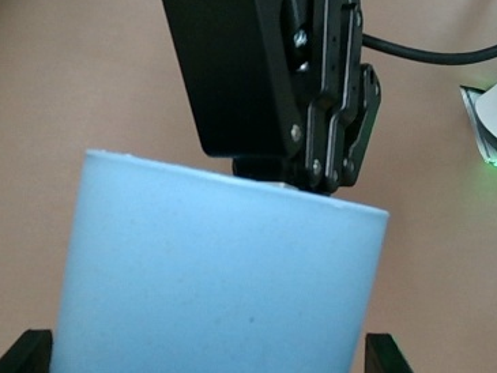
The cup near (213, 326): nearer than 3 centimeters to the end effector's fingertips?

no

